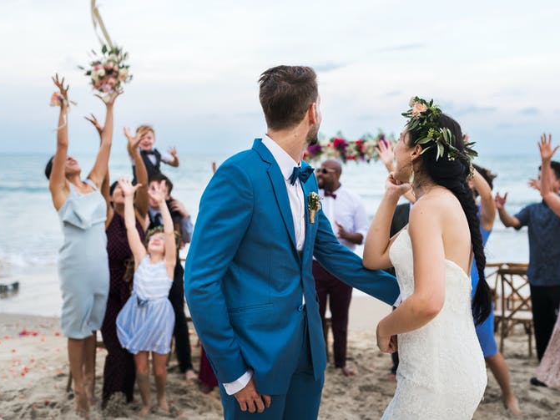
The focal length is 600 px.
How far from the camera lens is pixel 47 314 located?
9.24 m

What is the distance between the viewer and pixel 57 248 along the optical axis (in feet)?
63.9

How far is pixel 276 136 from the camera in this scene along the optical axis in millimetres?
2562

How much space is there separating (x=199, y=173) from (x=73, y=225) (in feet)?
124

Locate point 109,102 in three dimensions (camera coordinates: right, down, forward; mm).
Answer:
(-1561, -988, 5588)

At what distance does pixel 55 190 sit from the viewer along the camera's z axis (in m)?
4.88

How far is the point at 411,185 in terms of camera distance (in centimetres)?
282

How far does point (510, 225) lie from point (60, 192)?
4673mm

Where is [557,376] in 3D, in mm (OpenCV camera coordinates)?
(2471, 1488, 5340)

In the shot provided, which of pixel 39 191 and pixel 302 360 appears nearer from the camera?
pixel 302 360

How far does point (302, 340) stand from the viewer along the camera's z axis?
2.57 metres

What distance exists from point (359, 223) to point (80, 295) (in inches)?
134

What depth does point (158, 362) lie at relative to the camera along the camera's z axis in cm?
528

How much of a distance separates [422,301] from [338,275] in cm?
73

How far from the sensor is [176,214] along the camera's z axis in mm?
6437

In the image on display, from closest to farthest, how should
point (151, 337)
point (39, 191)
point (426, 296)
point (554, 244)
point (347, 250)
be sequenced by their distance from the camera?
point (426, 296) → point (347, 250) → point (151, 337) → point (554, 244) → point (39, 191)

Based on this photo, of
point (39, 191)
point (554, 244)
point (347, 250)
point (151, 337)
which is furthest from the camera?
point (39, 191)

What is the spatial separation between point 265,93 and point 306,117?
20cm

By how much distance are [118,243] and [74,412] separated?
1494 mm

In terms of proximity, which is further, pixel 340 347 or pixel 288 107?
pixel 340 347

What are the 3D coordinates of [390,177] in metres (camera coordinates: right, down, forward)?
(0.53, -0.16, 2.87)

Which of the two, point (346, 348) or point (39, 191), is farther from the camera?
point (39, 191)

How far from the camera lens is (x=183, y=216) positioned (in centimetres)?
650
